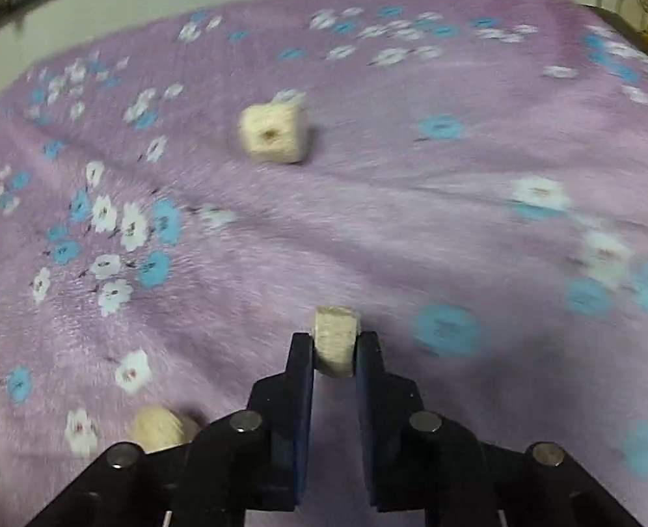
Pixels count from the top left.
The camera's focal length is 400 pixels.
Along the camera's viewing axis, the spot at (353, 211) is 16.8 cm out.
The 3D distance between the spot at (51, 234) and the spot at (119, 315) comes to 9.0 cm.
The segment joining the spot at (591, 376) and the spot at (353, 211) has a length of 11.7 cm.
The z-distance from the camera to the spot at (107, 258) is 17.8 cm.
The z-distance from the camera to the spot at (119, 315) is 15.6 cm.
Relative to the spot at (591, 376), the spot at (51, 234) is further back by 7.9 cm.
